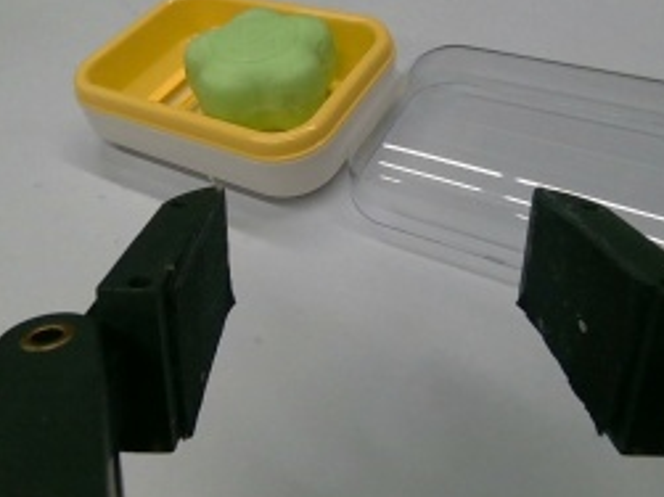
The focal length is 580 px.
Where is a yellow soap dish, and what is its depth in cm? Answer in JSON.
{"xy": [181, 136], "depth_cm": 23.0}
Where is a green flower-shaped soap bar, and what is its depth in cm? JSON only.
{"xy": [260, 62], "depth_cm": 22.6}
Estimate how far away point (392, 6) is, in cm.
33.2
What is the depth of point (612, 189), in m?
0.218
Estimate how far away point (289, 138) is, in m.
0.209
